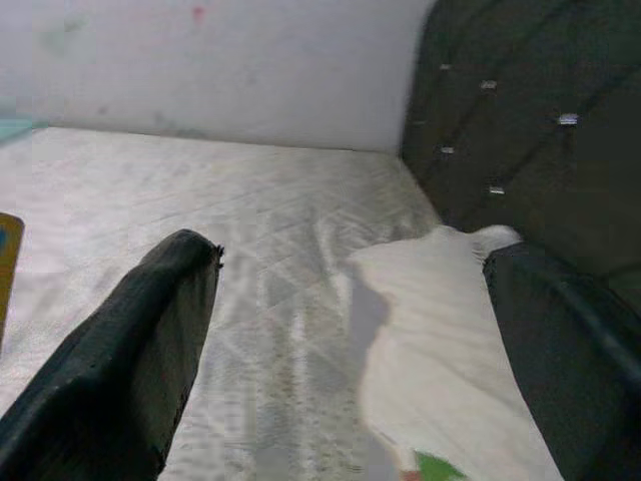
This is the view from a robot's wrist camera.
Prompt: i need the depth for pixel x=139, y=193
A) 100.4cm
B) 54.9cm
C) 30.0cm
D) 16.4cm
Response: A)

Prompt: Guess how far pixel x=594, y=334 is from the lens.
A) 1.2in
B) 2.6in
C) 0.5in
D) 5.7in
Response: B)

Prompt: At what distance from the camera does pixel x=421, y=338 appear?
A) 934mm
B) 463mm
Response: B)

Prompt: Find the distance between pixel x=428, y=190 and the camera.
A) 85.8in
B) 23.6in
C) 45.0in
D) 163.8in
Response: C)

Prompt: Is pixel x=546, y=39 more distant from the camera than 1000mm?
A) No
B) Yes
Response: A)

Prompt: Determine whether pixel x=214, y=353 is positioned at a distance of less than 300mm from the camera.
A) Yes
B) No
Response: B)

